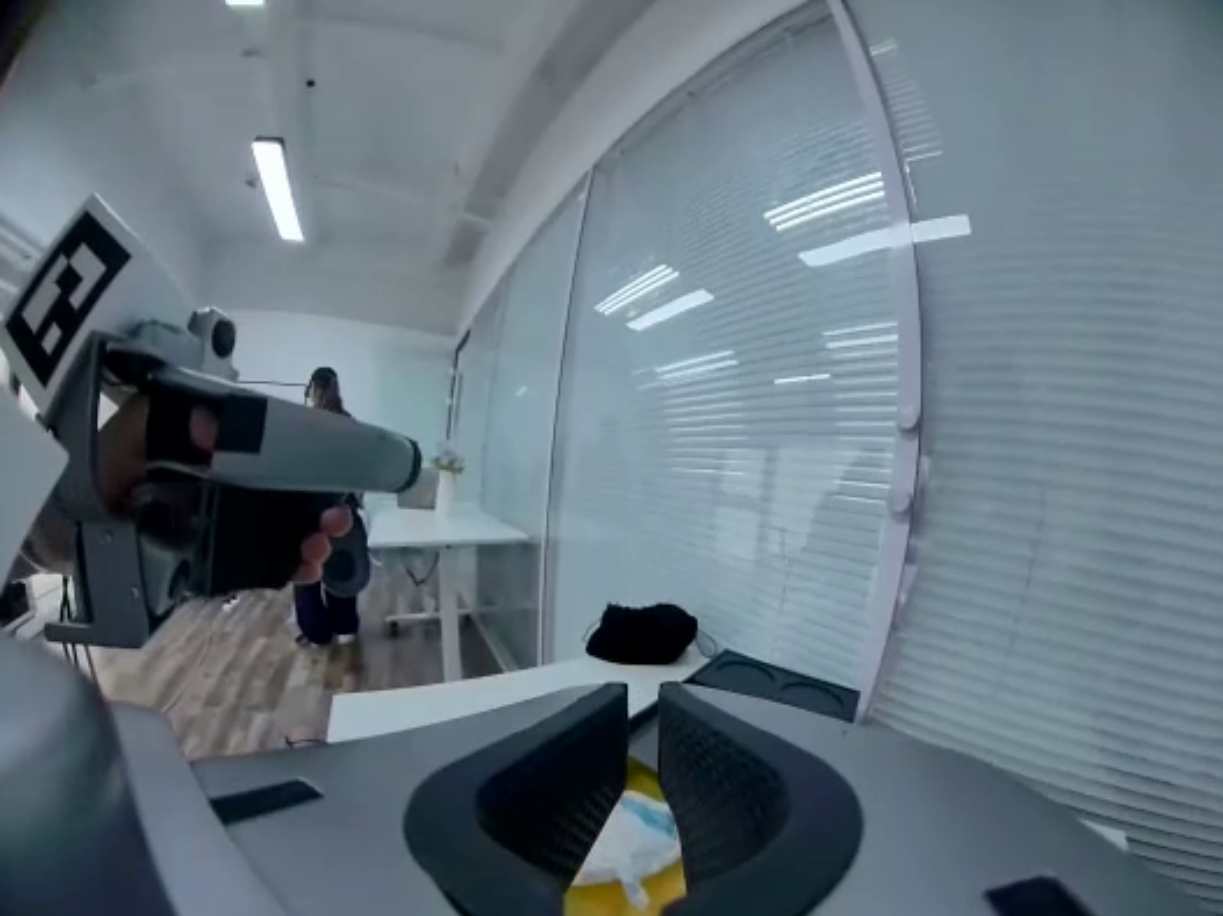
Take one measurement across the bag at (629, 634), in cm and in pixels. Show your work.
True size ≈ 18.5 cm
Endpoints: (594, 634), (696, 634)
Size in the image = 696 - 594 = 102 px
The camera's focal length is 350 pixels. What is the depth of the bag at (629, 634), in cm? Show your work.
Depth = focal length * true size / size in the image = 350 * 18.5 / 102 = 63.5 cm
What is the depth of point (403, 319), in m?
2.768
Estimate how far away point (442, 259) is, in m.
2.874
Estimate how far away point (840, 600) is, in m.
0.473
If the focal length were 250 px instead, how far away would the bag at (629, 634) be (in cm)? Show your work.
Depth = focal length * true size / size in the image = 250 * 18.5 / 102 = 45.3 cm
